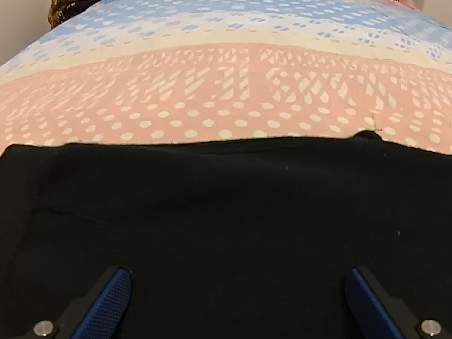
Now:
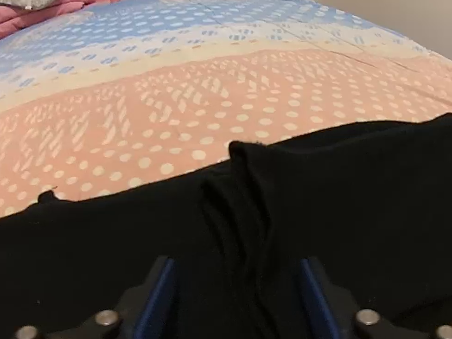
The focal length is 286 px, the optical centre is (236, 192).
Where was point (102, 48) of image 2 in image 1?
[307, 22]
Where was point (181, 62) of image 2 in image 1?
[402, 62]
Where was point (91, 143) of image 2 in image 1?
[364, 105]
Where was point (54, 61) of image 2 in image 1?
[256, 18]
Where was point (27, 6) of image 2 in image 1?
out of view
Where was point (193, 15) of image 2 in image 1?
[376, 18]
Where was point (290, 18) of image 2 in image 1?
out of view
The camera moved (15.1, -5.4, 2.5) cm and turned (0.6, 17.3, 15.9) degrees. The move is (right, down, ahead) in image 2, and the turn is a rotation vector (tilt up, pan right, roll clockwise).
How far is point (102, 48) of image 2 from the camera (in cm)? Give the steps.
Same point in image 1: (307, 22)
Lens distortion: too large to triangulate
Depth by eye ≈ 44.6 cm
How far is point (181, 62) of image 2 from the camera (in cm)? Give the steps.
Same point in image 1: (402, 62)
Lens distortion: too large to triangulate
Depth by eye ≈ 36.8 cm
